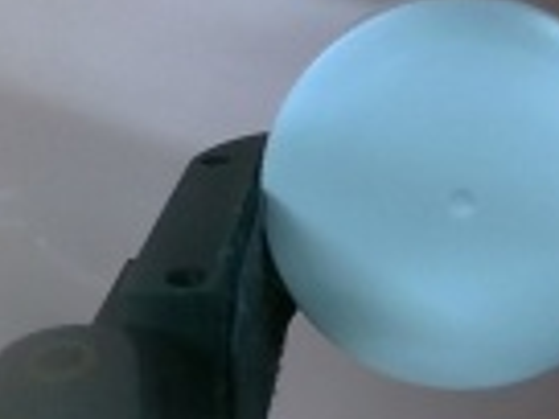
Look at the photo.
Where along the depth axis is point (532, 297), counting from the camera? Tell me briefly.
From the lens, point (532, 297) is about 0.089m away.
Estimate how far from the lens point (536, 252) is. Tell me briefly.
The depth at point (536, 252) is 0.088m.
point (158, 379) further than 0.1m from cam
No.
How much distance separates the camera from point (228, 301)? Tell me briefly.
Point (228, 301) sits 0.076m from the camera.
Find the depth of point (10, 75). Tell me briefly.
Measured from the camera, point (10, 75) is 0.213m away.
